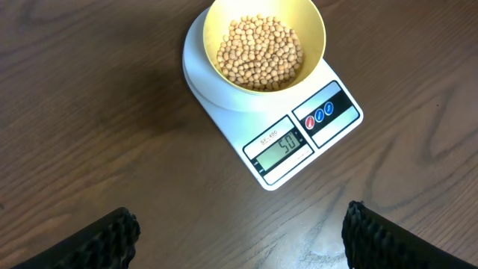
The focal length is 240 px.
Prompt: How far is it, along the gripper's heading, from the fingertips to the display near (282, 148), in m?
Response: About 0.176 meters

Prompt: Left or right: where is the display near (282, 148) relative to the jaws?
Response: Right

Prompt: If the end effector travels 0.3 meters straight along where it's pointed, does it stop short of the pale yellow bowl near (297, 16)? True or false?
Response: False

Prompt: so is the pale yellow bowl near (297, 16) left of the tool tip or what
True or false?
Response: False

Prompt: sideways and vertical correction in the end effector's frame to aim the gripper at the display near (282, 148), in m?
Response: Right 0.049 meters, down 0.066 meters

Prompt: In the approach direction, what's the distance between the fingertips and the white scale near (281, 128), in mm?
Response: About 187 millimeters

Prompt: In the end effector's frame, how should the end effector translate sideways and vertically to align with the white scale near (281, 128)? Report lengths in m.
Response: Right 0.047 meters, down 0.045 meters

